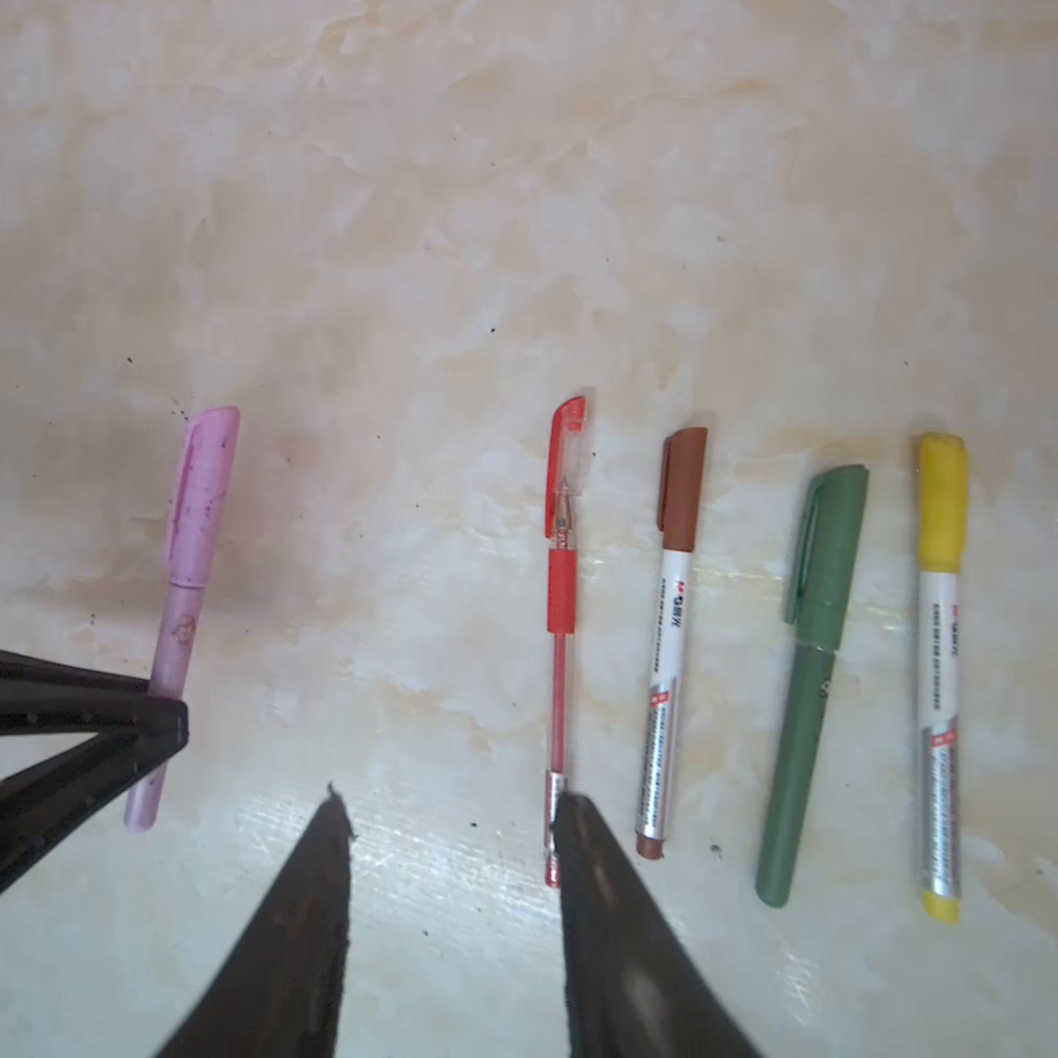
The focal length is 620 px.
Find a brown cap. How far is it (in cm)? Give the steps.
Location: (686, 449)
Endpoints: (673, 549), (687, 428)
Apparent size = sqrt((687 - 673)^2 + (549 - 428)^2) = 122 px
Actual size ≈ 4.1 cm
Depth = focal length * actual size / apparent size = 620 * 4.1 / 122 = 20.8 cm
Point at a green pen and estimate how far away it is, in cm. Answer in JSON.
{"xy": [840, 488], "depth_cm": 20.8}
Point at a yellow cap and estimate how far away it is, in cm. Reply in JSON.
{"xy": [938, 449], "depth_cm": 20.1}
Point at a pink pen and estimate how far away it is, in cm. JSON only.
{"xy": [192, 538], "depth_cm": 21.0}
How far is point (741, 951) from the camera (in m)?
0.213
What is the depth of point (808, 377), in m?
0.223
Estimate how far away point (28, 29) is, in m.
0.344
